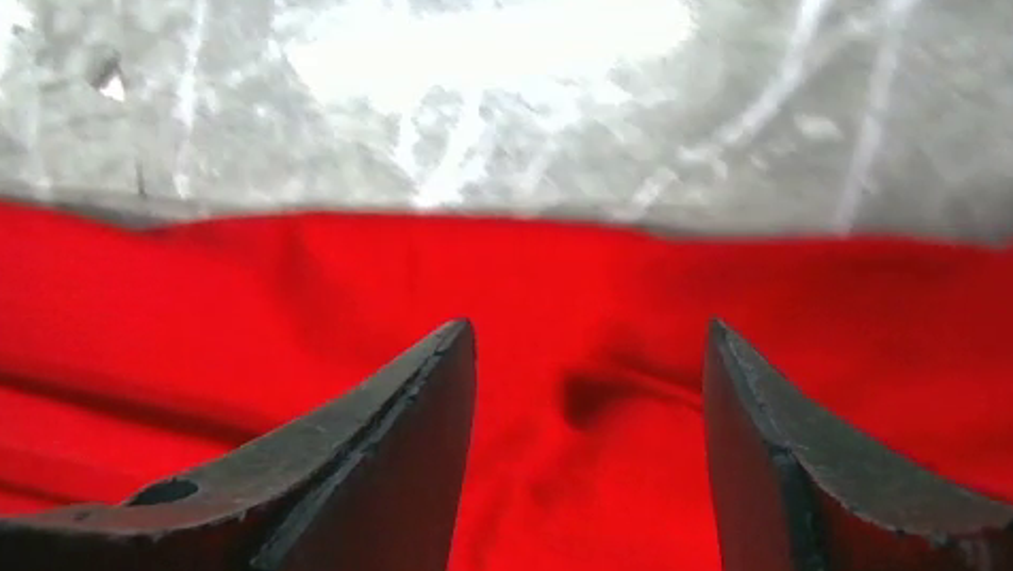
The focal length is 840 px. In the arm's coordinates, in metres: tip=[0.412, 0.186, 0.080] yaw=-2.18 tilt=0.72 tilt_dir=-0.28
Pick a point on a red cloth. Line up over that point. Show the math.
Red cloth: at (94, 361)
Spot straight below the gripper: (665, 265)
Error right in the image ≈ -0.186 m
Error up in the image ≈ -0.043 m
Image right, in the arm's axes = (cos(yaw), sin(yaw)) = (cos(-2.18), sin(-2.18)) = (-0.572, -0.820)
Image up, in the arm's axes = (-sin(yaw), cos(yaw)) = (0.820, -0.572)
Move = error right × image right + error up × image up = -0.186 × (-0.572, -0.820) + (-0.043) × (0.820, -0.572) = (0.071, 0.177) m
Target = tip + move = (0.412, 0.186) + (0.071, 0.177) = (0.483, 0.363) m
Length of the move = √(0.071² + 0.177²) = 0.191 m
Already lined up (within 0.02 m)? 0.191 ≥ 0.02, so no
